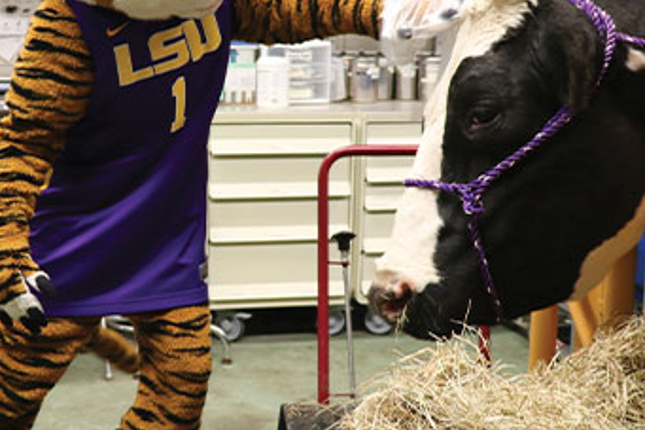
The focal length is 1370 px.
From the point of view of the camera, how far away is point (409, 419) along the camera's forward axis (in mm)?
2083

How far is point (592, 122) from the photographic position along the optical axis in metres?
2.39

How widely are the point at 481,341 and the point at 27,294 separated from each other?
1023 mm

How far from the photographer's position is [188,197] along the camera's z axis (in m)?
3.22

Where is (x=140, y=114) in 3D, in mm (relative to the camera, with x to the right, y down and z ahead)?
(-401, -222, 3050)

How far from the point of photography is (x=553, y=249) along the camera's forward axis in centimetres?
245

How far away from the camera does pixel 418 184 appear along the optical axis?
244 cm

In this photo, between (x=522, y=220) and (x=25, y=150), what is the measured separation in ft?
3.85

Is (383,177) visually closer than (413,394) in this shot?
No

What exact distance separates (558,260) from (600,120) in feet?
0.87

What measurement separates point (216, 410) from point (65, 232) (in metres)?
1.78

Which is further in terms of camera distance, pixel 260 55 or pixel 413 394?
pixel 260 55

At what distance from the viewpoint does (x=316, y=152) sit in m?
5.45

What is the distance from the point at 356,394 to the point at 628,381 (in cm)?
89

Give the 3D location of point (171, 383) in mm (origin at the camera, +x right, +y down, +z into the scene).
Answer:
(-353, 393, 3249)

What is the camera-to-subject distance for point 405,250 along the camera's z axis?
7.96ft

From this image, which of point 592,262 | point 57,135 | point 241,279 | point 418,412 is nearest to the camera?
point 418,412

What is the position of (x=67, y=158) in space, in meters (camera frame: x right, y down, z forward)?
(-0.58, -0.13, 3.12)

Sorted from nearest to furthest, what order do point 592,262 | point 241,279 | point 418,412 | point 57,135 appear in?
point 418,412
point 592,262
point 57,135
point 241,279

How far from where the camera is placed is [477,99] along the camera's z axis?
236 cm

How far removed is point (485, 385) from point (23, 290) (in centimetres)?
120

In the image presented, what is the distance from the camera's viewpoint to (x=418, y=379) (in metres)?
2.16

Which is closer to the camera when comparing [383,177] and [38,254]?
[38,254]
